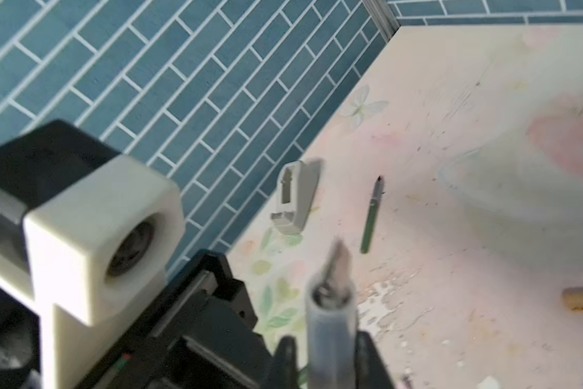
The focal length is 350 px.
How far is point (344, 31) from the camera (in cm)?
79.6
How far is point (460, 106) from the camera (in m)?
0.559
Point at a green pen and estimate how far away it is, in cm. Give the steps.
Position in the image: (376, 193)
Edge pixels: (363, 253), (380, 175)
Span in pixels = sqrt((380 - 363)^2 + (253 - 175)^2) = 80 px
Real span: about 12.0 cm
Depth = focal length * real span / span in pixels = 350 * 12.0 / 80 = 52.5 cm
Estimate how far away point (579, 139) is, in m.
0.419
